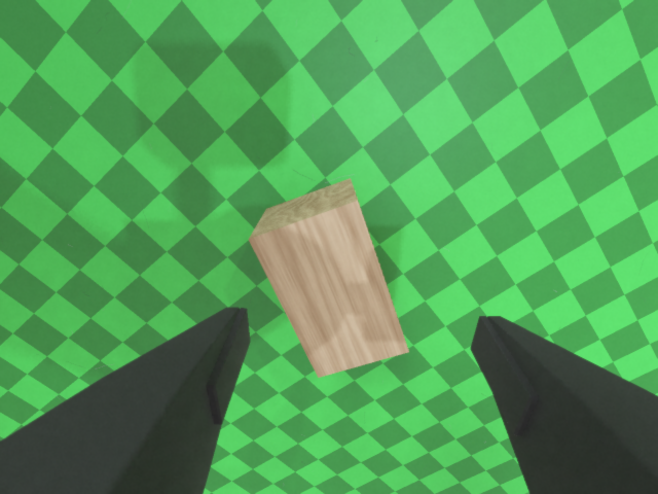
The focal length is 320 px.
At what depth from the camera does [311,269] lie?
0.500 feet

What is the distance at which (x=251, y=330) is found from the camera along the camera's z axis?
22.4 centimetres

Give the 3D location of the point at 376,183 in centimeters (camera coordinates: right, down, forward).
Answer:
(2.7, -3.6, 18.4)

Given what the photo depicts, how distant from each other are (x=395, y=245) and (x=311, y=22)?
0.125 m

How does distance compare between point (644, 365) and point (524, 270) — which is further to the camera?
point (644, 365)

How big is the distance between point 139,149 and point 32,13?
71mm

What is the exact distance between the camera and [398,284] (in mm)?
210

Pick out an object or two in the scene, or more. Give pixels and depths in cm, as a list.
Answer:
- block (329,279): 15.5 cm

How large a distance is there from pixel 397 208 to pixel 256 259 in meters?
0.092

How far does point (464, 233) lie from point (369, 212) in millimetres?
59

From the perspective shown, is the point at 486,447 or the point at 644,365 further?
the point at 486,447

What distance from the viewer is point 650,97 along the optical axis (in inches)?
6.55

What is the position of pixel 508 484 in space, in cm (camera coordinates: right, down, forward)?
(16.2, 21.5, 29.3)

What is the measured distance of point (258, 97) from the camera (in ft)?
0.544

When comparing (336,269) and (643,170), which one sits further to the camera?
(643,170)

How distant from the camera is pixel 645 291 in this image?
8.38 inches

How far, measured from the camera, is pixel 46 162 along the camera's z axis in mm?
178

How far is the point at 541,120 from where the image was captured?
0.171 m
